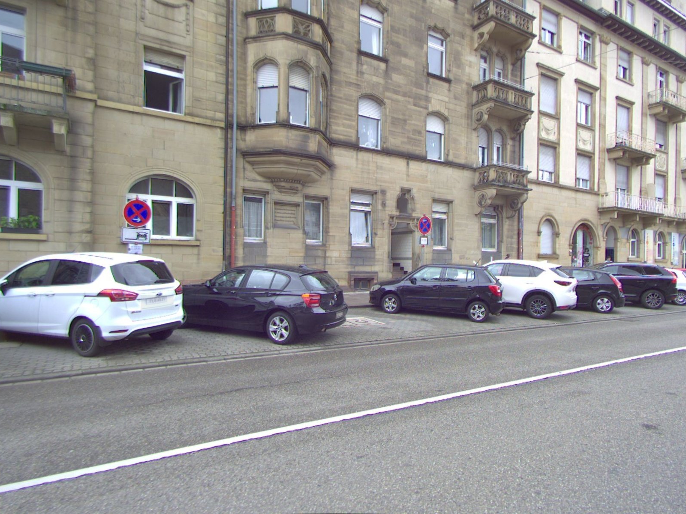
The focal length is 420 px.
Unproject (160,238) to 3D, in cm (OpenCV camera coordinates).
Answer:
(-549, -53, 1264)

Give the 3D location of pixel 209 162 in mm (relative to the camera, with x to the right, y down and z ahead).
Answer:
(-4238, -2903, 13435)

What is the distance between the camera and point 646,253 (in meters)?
28.7

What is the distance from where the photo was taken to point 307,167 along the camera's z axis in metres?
14.4

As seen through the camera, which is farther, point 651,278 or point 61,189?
point 651,278

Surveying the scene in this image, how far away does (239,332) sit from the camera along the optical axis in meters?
8.62

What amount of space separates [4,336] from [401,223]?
14.5 m

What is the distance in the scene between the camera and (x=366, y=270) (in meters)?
16.7

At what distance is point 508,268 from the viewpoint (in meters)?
13.3

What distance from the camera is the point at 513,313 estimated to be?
12.8 metres

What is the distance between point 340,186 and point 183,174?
18.7 ft

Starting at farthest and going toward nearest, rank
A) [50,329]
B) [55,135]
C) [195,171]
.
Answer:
[195,171] → [55,135] → [50,329]

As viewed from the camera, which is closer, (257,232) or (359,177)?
(257,232)

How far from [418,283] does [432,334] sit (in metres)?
2.73

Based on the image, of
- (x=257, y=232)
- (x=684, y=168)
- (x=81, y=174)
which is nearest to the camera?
(x=81, y=174)

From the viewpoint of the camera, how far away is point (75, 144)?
1117 centimetres

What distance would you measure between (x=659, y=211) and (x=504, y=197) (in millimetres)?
14309

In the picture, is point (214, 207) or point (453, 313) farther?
point (214, 207)

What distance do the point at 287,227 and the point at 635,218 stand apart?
24936 millimetres

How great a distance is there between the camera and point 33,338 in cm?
743

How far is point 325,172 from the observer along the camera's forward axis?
51.5 ft

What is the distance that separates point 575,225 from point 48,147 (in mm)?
25302

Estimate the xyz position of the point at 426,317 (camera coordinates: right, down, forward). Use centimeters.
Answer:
(225, 156, 1141)
